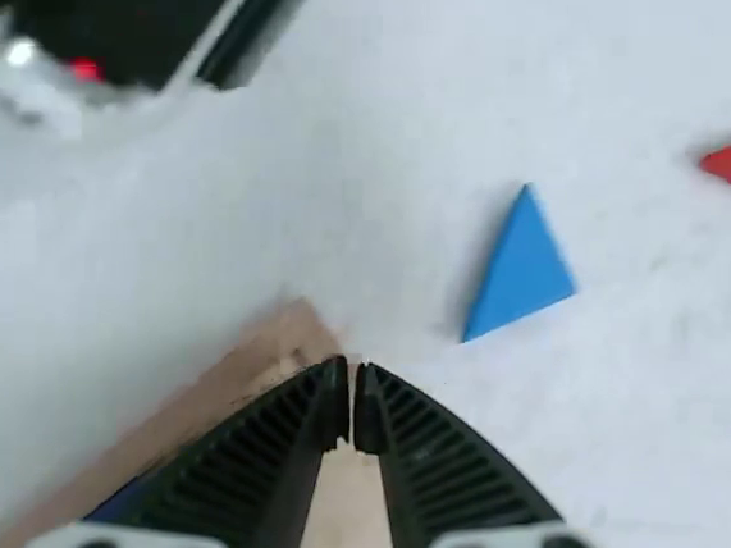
Operator: Give the 3D distance separating the small blue triangle seen at (x=521, y=270) and the spot at pixel (x=505, y=479). Answer in a sentence.
Robot: Taking depth into account, the small blue triangle seen at (x=521, y=270) and the spot at pixel (x=505, y=479) are 7.6 cm apart.
Operator: Looking at this photo, what's the depth of the small blue triangle seen at (x=521, y=270)? Answer in a sentence.
Robot: The small blue triangle seen at (x=521, y=270) sits 15.4 cm from the camera.
Operator: How far into the scene is the spot at pixel (x=282, y=309), counting from the camera? Answer in a sentence.
Robot: The spot at pixel (x=282, y=309) is at a depth of 16.1 cm.
Operator: Compared with the spot at pixel (x=505, y=479), is the spot at pixel (x=549, y=126) farther from the camera? True or false?
Robot: true
Operator: What distance separates the spot at pixel (x=101, y=100) from the spot at pixel (x=375, y=100)? Answer in a sentence.
Robot: The real-world distance between the spot at pixel (x=101, y=100) and the spot at pixel (x=375, y=100) is approximately 7.7 cm.
